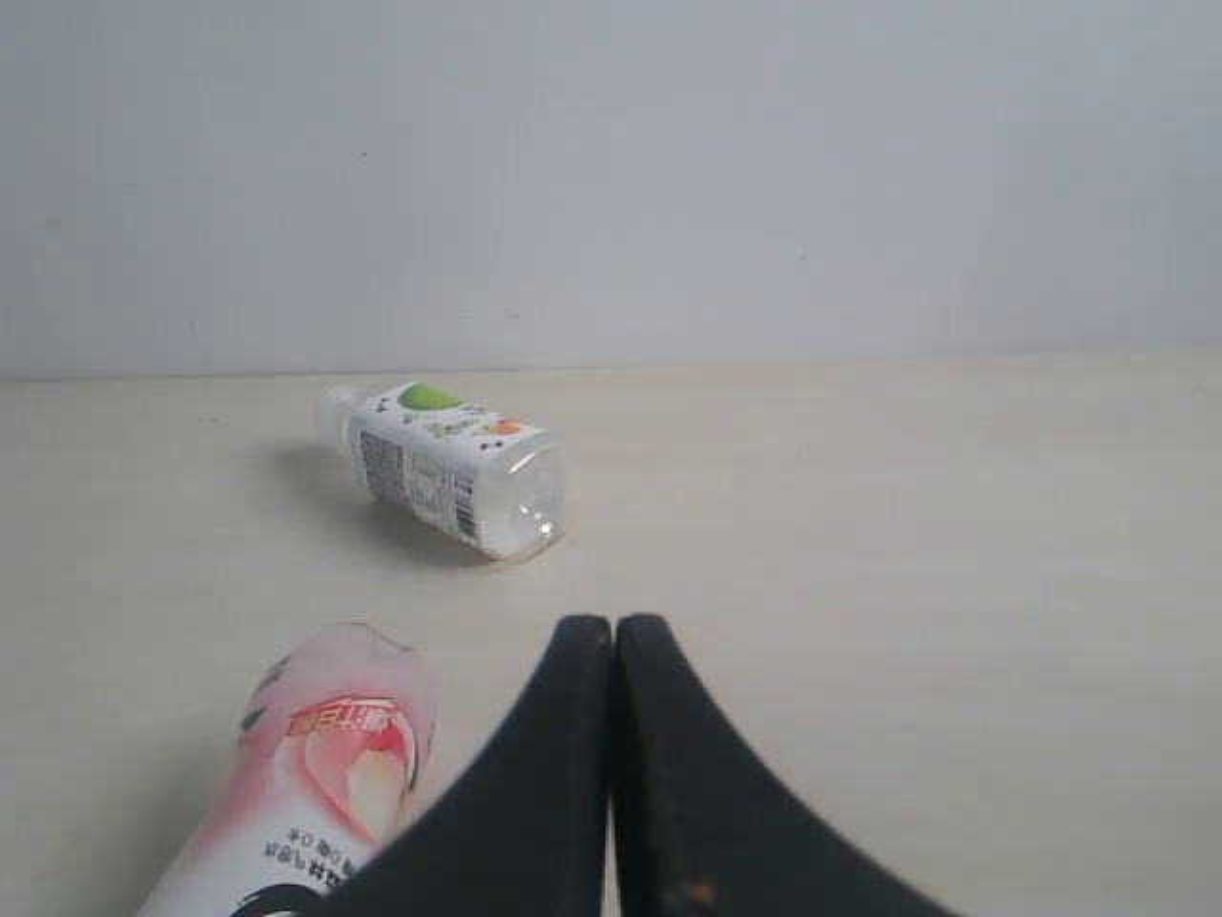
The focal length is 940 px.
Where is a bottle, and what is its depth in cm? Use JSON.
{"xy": [464, 467], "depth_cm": 46.4}
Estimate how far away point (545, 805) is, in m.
0.075
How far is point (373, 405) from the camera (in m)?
0.534
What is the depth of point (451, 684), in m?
0.419
